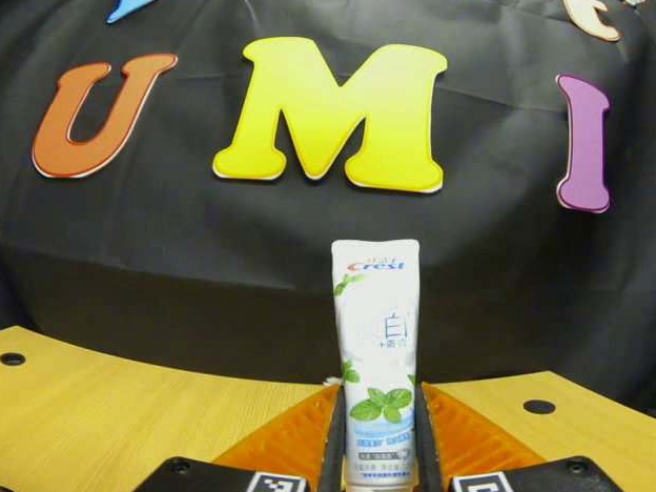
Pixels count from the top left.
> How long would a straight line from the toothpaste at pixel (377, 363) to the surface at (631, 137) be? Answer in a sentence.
It's about 31.6 inches.
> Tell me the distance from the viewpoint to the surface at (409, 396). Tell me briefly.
4.5 inches from the camera.
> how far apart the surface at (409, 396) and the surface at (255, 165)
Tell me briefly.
Just about 17.4 inches.
